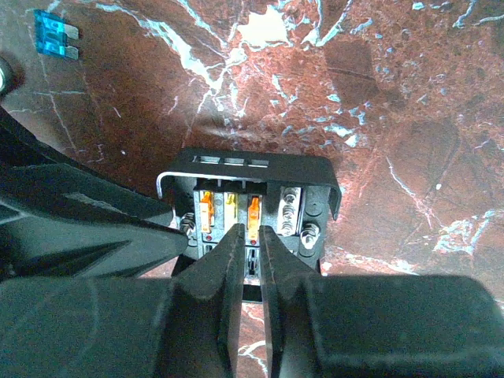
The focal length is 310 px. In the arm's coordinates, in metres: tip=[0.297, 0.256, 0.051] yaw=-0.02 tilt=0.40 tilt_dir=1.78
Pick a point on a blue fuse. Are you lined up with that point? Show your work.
Blue fuse: at (53, 33)
Where the gripper would land: (245, 215)
Gap right in the picture ≈ -0.092 m
Gap up in the picture ≈ 0.084 m
Picture right, in the arm's axes = (cos(yaw), sin(yaw)) = (cos(-0.02), sin(-0.02)) = (1.000, -0.020)
Picture up, in the arm's axes = (-sin(yaw), cos(yaw)) = (0.020, 1.000)
Move = gap right · picture right + gap up · picture up = -0.092 · (1.000, -0.020) + 0.084 · (0.020, 1.000) = (-0.090, 0.086) m
New position = tip + move = (0.297, 0.256) + (-0.090, 0.086) = (0.207, 0.342) m
Distance to move = √((-0.090)² + 0.086²) = 0.124 m
Lined up (within 0.02 m)? 0.124 ≥ 0.02, so no
